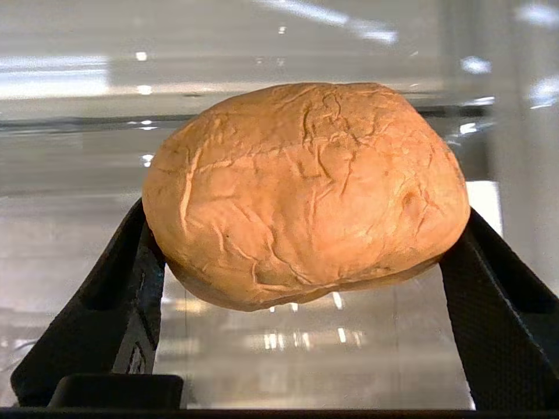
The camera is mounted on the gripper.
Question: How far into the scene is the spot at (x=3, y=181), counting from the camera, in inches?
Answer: Close to 11.8 in.

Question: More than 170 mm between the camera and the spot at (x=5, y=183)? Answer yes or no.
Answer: yes

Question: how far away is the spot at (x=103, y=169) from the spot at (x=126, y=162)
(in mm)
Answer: About 19 mm, straight-line.

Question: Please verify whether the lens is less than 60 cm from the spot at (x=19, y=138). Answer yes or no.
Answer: yes

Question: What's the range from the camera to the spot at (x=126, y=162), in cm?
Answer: Looks like 30.8 cm.

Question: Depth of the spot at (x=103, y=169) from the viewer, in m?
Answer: Its depth is about 0.306 m.

